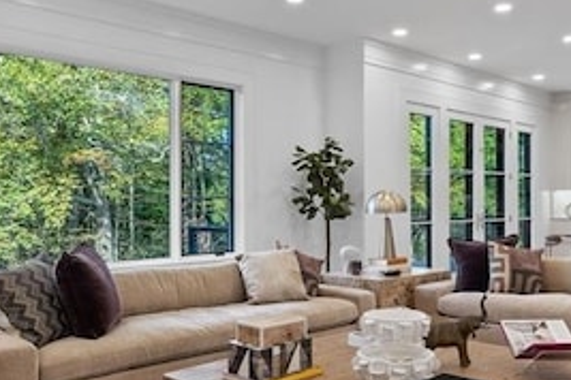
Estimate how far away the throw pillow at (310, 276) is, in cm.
473.0
